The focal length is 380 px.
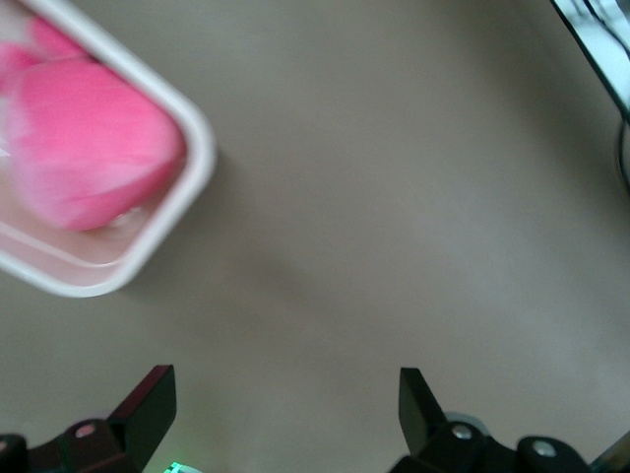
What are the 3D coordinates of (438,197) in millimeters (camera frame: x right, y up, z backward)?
(186, 62, -584)

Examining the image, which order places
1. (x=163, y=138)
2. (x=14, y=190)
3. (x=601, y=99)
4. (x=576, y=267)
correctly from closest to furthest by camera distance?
(x=163, y=138) → (x=14, y=190) → (x=601, y=99) → (x=576, y=267)

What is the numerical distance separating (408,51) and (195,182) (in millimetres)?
339

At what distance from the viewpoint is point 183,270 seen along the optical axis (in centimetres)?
55.2

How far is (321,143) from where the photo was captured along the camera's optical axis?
0.528m

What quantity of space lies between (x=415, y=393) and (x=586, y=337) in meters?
0.790

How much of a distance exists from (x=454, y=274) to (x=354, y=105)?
1.047 feet

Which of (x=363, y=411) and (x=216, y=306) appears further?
(x=363, y=411)

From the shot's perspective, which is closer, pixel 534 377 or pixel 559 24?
pixel 559 24

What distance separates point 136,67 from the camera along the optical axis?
1.135 feet

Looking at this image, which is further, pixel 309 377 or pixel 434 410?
pixel 309 377

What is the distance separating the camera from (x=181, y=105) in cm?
36.3

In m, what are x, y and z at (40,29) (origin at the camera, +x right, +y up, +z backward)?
(-0.289, 0.218, -0.394)

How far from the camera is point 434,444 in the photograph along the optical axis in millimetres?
101

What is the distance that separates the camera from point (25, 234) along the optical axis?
16.51 inches

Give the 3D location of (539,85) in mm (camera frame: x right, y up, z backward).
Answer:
(328, 225, -557)

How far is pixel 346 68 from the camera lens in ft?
1.650

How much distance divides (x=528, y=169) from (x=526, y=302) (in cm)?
24.0

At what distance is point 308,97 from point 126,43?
0.228m

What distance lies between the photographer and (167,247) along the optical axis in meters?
0.538

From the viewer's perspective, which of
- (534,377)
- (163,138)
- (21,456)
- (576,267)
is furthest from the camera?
(534,377)

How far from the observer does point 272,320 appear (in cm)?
60.3

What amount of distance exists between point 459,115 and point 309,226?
0.270m
